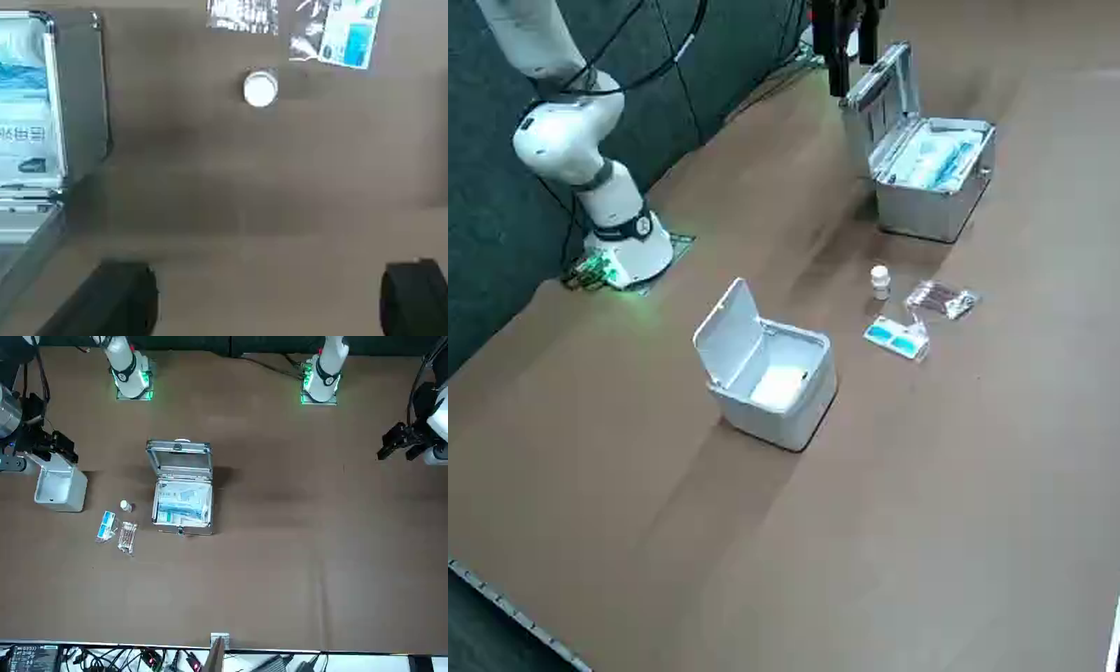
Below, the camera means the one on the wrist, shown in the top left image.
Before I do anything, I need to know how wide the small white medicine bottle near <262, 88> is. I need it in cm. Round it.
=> 3
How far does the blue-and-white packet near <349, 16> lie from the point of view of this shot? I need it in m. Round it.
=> 0.55
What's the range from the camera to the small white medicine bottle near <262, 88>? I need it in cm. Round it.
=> 51
